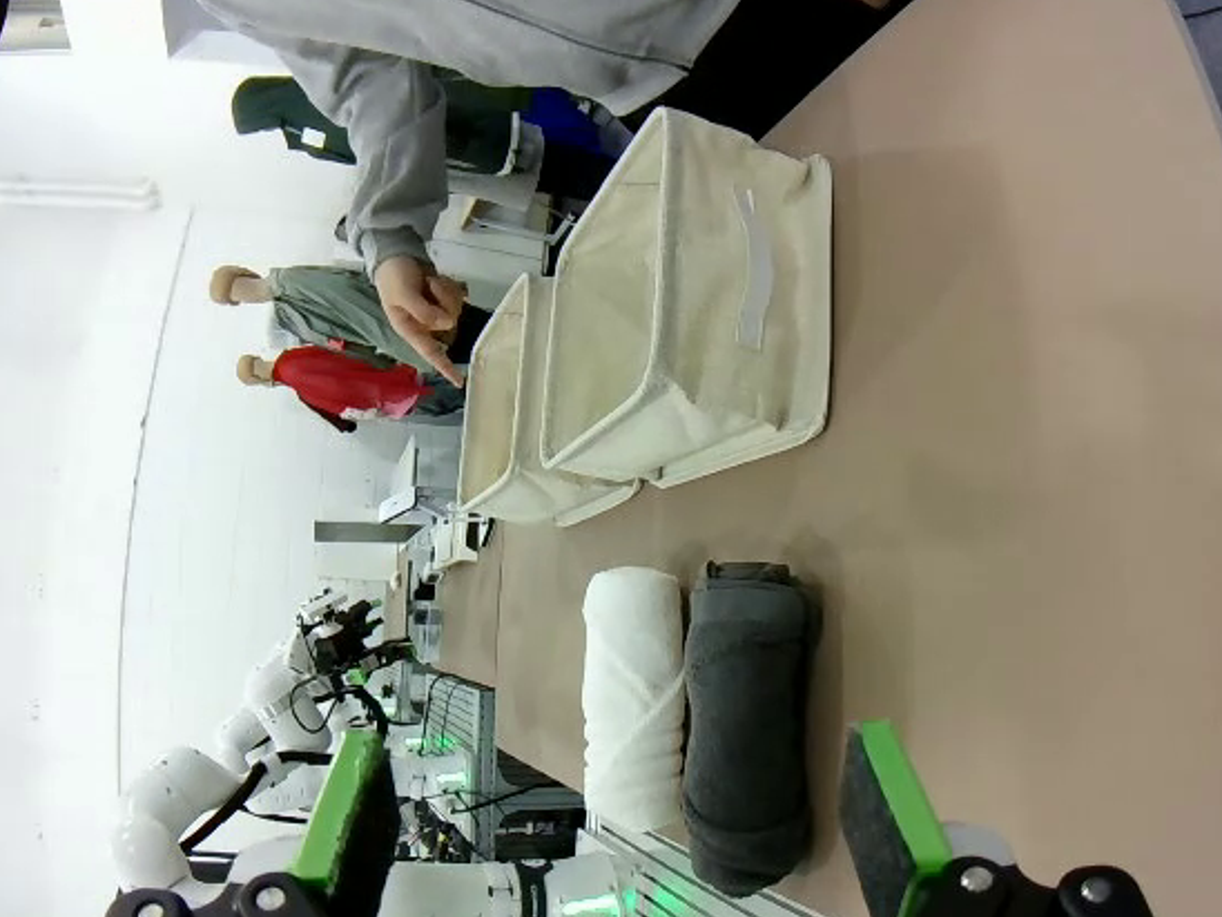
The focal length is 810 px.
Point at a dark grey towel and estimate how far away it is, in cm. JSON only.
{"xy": [752, 614], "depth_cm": 48.7}
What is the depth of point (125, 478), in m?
4.774
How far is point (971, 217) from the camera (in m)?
0.408
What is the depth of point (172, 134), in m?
4.298
